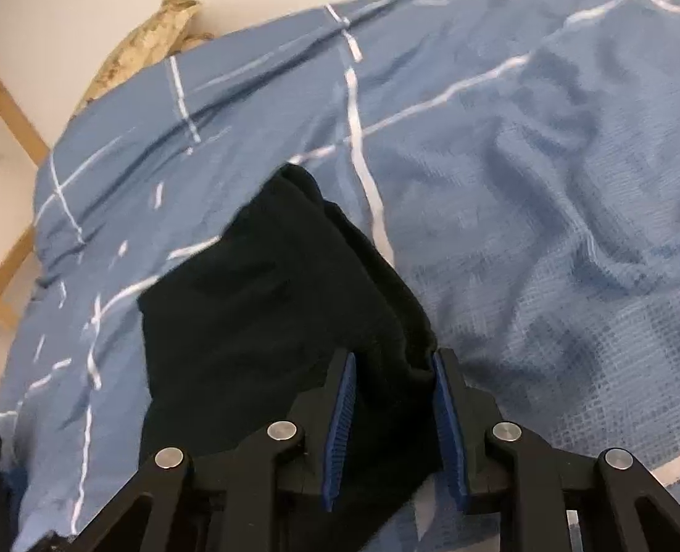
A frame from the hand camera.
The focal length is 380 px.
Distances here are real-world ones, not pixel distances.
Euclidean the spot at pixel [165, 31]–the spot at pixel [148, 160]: 0.26 m.
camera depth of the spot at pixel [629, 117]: 0.13 m.
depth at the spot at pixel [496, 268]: 0.14 m.
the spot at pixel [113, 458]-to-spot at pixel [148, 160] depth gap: 0.39 m.
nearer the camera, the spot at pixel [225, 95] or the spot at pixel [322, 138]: The spot at pixel [322, 138].
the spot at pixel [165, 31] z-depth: 0.57 m.
